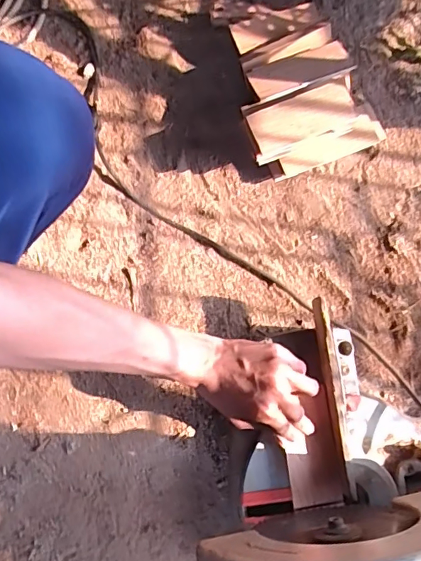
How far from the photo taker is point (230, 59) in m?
0.662

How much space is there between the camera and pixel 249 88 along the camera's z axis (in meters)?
0.613

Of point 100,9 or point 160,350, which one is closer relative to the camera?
point 160,350

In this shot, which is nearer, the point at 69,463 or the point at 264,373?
the point at 264,373

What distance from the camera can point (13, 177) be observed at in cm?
27.4

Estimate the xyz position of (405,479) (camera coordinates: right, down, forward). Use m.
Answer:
(0.213, 0.217, 0.496)

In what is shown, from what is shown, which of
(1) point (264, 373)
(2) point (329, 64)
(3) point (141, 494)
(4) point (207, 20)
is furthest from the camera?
(4) point (207, 20)

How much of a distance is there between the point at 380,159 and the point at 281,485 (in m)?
0.430

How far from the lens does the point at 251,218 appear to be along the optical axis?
2.046 feet

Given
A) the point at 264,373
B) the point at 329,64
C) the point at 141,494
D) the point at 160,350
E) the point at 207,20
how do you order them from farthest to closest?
the point at 207,20 > the point at 329,64 > the point at 141,494 > the point at 264,373 > the point at 160,350

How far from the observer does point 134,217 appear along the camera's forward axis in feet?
2.050

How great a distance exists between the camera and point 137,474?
21.15 inches

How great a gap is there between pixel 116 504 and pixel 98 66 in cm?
58.2

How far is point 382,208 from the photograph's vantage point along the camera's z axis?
608mm

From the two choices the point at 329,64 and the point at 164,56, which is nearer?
the point at 329,64

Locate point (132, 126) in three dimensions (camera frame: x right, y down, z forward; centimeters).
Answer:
(-10.8, -21.1, 66.5)

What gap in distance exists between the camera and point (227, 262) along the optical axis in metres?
0.607

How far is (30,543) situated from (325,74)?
648mm

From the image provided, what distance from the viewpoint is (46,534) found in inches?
20.43

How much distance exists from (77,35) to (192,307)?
432 mm

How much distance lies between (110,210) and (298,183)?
0.815 feet

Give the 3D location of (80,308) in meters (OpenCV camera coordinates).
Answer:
(-0.090, 0.020, 0.328)

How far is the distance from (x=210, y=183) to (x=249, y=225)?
79 mm
